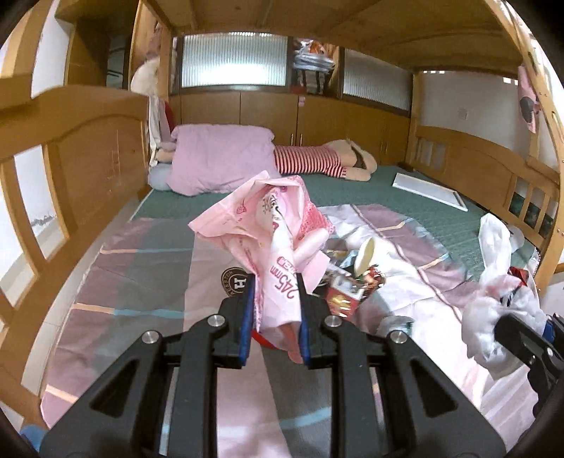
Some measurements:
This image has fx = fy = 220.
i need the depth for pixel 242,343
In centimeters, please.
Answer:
7.1
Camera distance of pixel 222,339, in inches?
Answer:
2.9
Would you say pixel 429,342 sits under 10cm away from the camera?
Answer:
no
